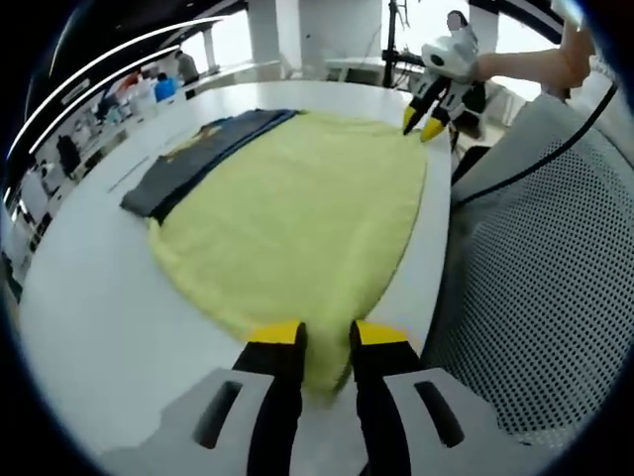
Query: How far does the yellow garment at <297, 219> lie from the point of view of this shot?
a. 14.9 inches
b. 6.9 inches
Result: b
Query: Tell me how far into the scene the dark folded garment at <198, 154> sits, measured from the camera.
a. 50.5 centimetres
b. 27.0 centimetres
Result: b
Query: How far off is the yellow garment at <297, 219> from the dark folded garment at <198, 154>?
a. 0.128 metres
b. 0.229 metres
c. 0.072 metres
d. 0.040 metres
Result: b
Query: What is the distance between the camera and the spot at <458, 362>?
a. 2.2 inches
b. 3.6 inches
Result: b
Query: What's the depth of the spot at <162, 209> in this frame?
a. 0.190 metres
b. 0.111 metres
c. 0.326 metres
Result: a
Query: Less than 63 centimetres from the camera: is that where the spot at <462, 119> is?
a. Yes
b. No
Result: b
